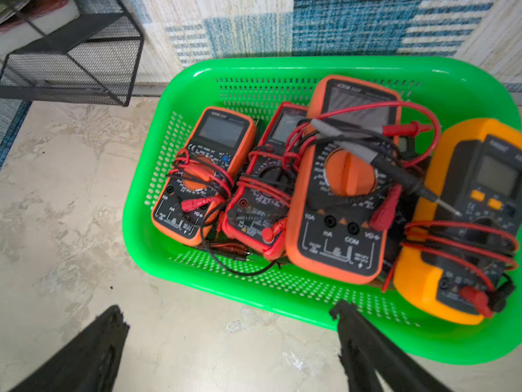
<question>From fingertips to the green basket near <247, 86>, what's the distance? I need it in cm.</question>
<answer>28.4 cm</answer>
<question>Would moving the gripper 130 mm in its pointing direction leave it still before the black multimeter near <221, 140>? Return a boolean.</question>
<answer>True</answer>
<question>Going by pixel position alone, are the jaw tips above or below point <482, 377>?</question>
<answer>Above</answer>
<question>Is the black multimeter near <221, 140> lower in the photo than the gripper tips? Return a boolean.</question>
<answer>False</answer>
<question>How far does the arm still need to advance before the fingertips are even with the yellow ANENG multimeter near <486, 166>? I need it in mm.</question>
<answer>94 mm</answer>
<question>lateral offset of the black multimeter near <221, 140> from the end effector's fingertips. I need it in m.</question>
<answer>0.013 m to the left</answer>
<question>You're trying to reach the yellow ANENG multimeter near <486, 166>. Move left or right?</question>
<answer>Right</answer>
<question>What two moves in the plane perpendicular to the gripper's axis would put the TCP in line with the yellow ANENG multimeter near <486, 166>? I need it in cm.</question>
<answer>19.0 cm to the right and 3.2 cm up</answer>
